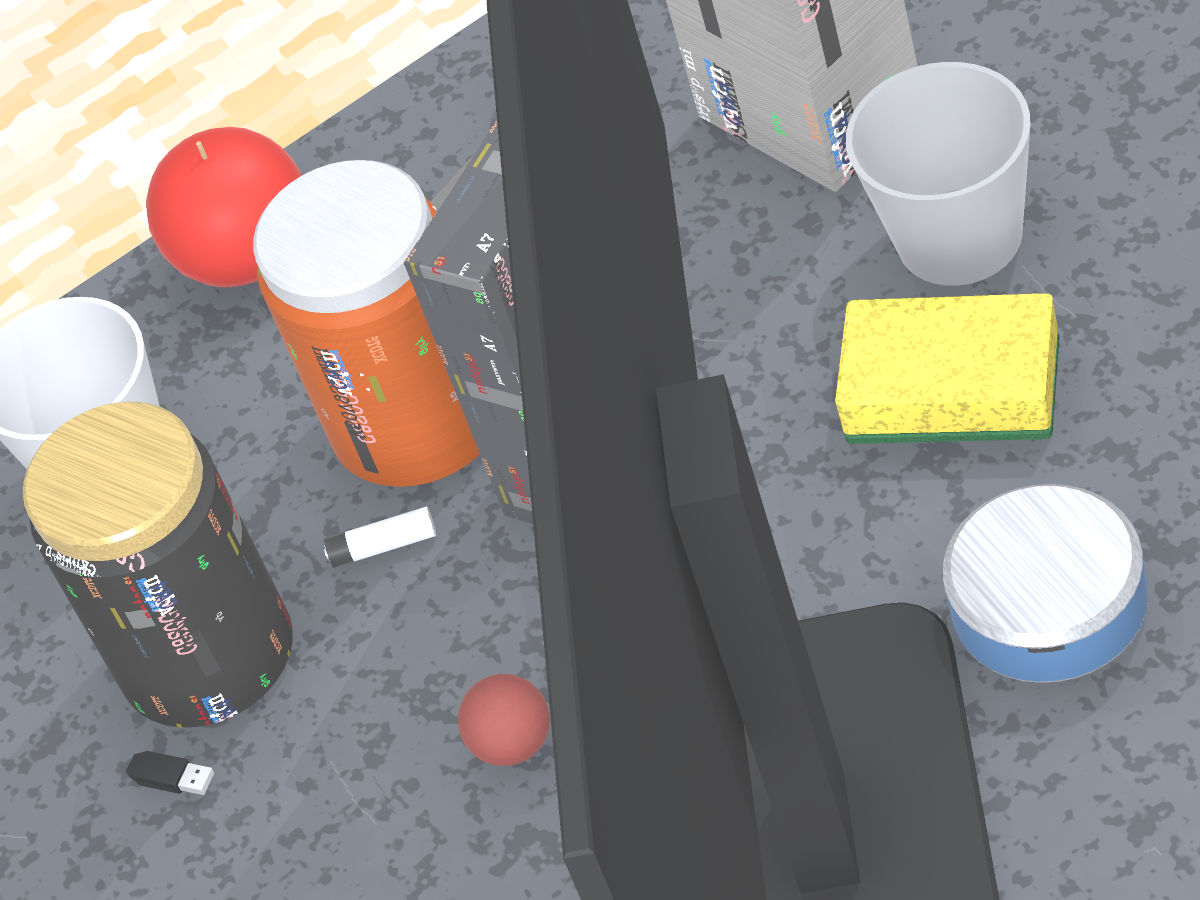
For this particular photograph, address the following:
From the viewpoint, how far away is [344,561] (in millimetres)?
1590

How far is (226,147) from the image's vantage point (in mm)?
1677

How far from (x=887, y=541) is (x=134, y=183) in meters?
1.50

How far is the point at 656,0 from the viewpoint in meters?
1.78

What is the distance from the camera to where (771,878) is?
1.44 m

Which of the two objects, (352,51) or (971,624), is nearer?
(971,624)

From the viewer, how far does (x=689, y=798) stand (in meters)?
1.11

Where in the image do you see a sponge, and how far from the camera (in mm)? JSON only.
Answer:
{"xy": [948, 369], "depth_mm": 1550}

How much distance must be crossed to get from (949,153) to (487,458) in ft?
0.89

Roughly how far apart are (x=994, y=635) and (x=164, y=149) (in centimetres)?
161.4

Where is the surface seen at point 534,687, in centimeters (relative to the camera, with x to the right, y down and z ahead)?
(-2.8, 10.3, 149.7)

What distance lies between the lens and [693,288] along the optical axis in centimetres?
165.4

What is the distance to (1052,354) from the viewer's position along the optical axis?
156.0 centimetres

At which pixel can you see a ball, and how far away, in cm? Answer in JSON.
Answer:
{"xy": [503, 720], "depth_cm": 148.0}

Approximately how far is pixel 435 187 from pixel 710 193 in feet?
0.47

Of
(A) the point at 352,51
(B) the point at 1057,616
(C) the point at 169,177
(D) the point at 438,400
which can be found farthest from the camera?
(A) the point at 352,51

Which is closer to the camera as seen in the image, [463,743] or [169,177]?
[463,743]

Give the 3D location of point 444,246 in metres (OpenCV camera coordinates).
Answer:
(-0.065, -0.085, 1.454)

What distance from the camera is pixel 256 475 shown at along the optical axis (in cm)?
164.2
